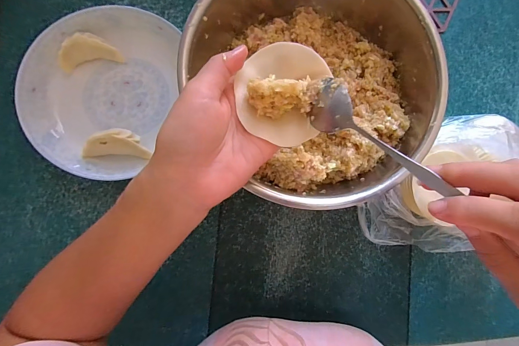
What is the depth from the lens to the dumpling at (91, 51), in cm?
32.6
